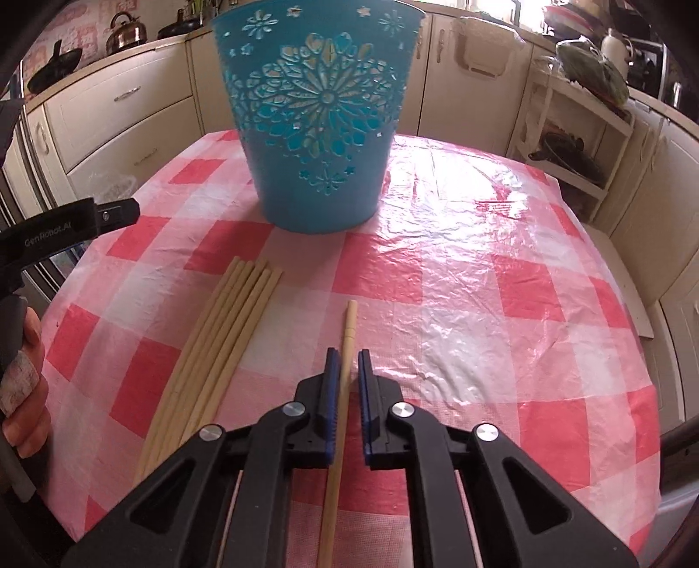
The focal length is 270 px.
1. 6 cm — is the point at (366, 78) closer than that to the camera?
no
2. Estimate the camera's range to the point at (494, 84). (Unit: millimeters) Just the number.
638
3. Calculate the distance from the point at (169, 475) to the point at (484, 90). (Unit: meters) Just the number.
1.135
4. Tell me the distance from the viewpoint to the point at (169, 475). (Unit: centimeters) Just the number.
4.6
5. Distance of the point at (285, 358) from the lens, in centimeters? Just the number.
13.2
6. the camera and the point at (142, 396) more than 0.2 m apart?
no
